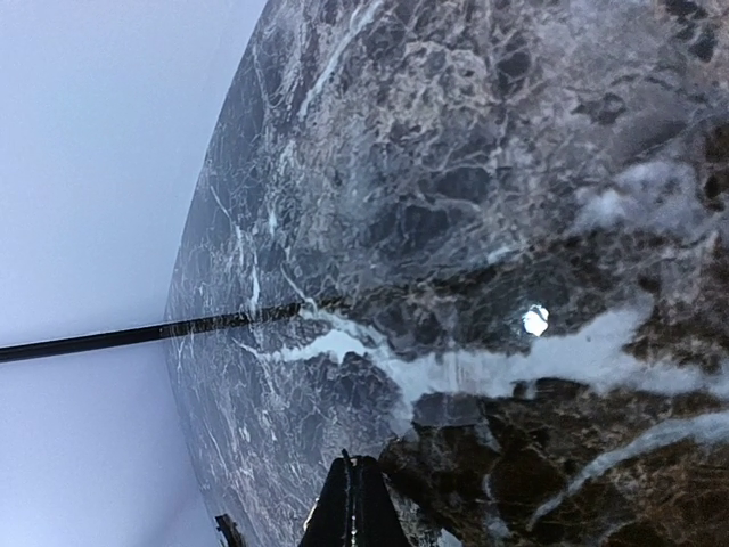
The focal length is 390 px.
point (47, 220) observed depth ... 241 millimetres
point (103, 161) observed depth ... 203 millimetres
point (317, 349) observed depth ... 118 millimetres
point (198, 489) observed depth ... 734 millimetres
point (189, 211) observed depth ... 287 millimetres
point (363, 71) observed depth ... 82 millimetres
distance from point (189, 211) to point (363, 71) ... 243 millimetres
